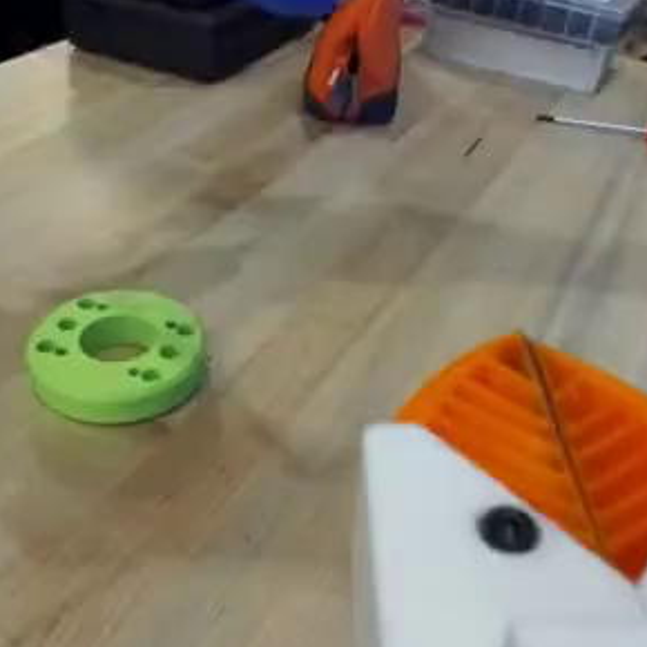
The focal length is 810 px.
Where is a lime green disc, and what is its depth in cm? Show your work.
Location: (117, 362)
Edges: (25, 356), (204, 356)
Span in the image = 204 - 25 = 179 px
True span ≈ 8.6 cm
Distance = focal length × true span / span in the image = 810 × 8.6 / 179 = 38.9 cm
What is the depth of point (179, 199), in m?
0.572
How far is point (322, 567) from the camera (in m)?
0.338
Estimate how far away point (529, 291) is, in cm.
51.7
